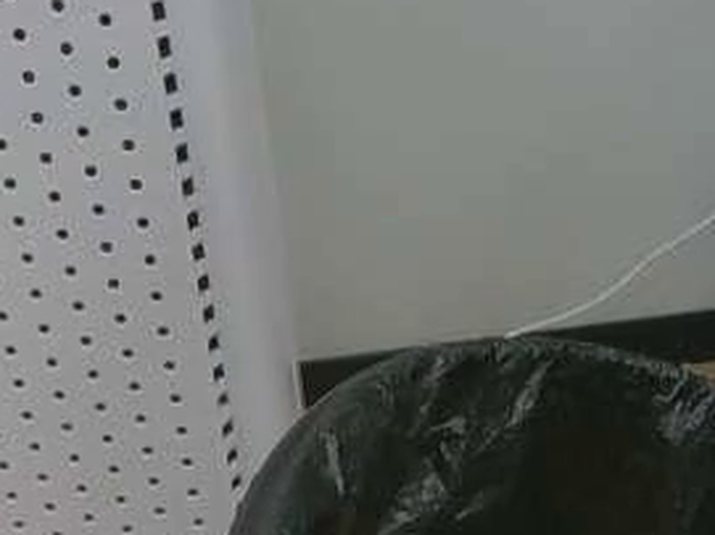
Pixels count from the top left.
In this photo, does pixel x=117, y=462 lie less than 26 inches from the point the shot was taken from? Yes
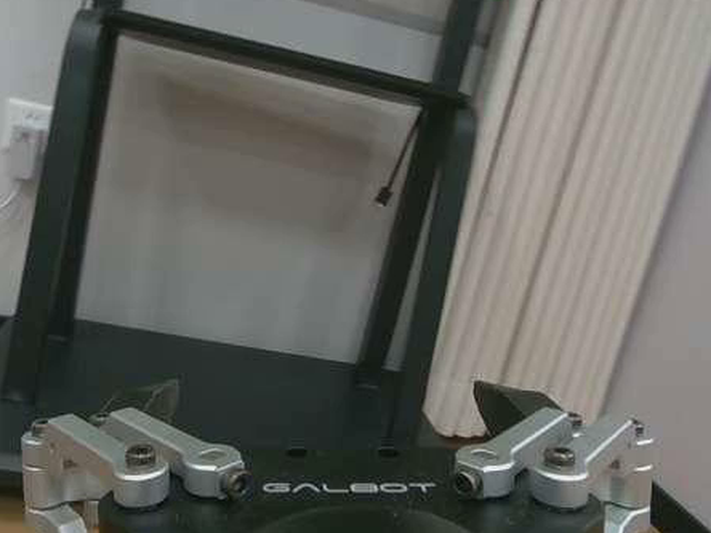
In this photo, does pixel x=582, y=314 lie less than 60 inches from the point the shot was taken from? Yes
